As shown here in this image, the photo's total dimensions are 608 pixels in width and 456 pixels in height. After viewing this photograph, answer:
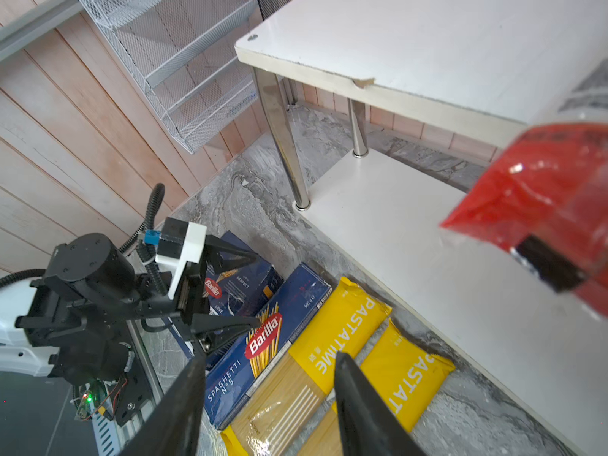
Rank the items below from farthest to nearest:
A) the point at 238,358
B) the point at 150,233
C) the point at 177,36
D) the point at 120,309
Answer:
1. the point at 177,36
2. the point at 238,358
3. the point at 120,309
4. the point at 150,233

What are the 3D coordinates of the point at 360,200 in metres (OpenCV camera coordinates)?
(0.097, -0.048, 0.483)

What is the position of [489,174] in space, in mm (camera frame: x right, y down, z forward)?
(64, -18, 101)

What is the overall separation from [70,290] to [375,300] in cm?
41.0

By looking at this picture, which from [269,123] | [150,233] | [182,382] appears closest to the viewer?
[182,382]

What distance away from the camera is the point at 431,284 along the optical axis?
1.263 ft

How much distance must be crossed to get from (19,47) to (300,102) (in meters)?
0.648

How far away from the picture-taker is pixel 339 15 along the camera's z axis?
249 mm

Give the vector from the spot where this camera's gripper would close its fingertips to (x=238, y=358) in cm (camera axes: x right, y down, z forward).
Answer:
(-9.3, 14.8, 30.6)

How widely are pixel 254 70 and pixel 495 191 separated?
0.285 meters

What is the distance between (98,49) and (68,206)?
13.35 inches

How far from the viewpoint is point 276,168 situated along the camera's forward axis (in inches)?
26.43

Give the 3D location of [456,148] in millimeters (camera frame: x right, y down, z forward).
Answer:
(321, -163, 605)

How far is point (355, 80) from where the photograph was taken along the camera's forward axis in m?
0.188

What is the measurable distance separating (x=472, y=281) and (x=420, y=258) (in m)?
0.064

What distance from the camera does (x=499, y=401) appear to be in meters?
0.364

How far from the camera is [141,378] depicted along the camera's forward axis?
1.427 feet

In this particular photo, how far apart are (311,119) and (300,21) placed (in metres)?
0.475

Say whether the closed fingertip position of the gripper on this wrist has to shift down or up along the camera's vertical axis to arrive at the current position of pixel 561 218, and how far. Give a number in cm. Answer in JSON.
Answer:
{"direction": "up", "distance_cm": 5.2}

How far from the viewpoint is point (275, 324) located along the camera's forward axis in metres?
0.415

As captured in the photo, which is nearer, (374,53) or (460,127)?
(460,127)

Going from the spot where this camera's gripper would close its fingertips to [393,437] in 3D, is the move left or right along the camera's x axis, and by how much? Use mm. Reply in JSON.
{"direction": "right", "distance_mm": 36}

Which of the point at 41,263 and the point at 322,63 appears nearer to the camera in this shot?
the point at 322,63

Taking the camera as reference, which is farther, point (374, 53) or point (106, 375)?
point (106, 375)

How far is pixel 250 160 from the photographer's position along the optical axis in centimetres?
71.0

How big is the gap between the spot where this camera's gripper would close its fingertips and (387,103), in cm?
17.0

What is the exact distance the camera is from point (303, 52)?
22.7 cm
